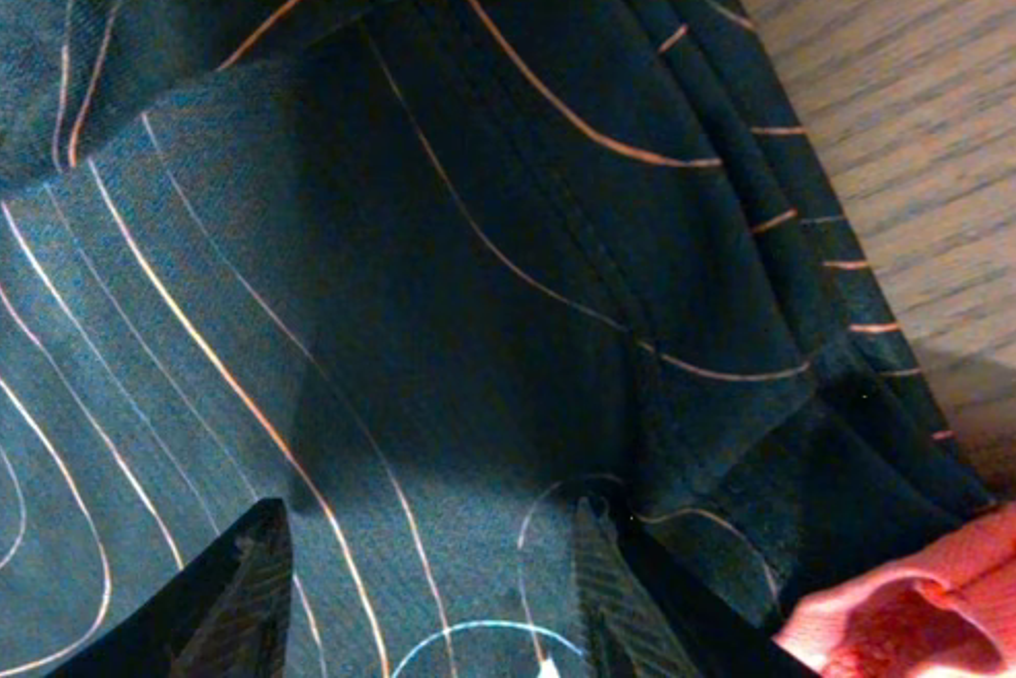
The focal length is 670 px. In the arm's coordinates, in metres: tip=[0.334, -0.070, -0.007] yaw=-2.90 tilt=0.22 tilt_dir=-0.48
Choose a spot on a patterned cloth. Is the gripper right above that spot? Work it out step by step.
Patterned cloth: at (332, 223)
Spot straight below the gripper: (433, 528)
Error right in the picture ≈ -0.014 m
Error up in the picture ≈ 0.045 m
Picture right, in the arm's axes = (cos(yaw), sin(yaw)) = (cos(-2.90), sin(-2.90)) = (-0.971, -0.239)
Picture up, in the arm's axes = (-sin(yaw), cos(yaw)) = (0.239, -0.971)
Move = error right × picture right + error up × picture up = -0.014 × (-0.971, -0.239) + 0.045 × (0.239, -0.971) = (0.024, -0.040) m
Goal = tip + move = (0.334, -0.070) + (0.024, -0.040) = (0.358, -0.110) m
Length of the move = √(0.024² + (-0.040)²) = 0.047 m
Lined up (within 0.02 m)? 0.047 ≥ 0.02, so no
